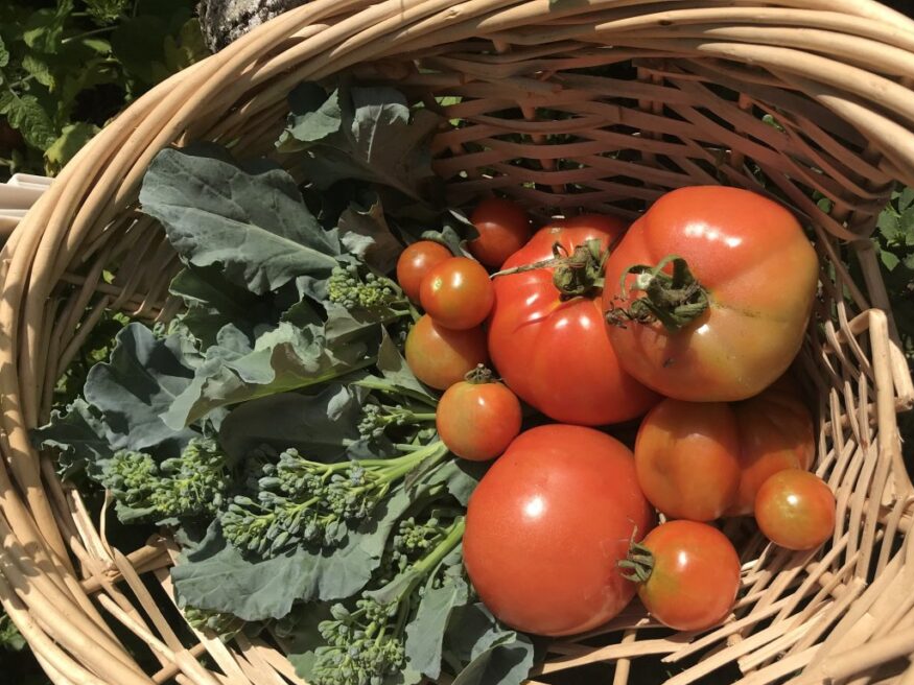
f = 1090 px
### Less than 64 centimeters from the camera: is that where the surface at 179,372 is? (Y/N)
Y

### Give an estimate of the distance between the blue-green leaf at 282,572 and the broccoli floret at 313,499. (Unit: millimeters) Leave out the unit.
32

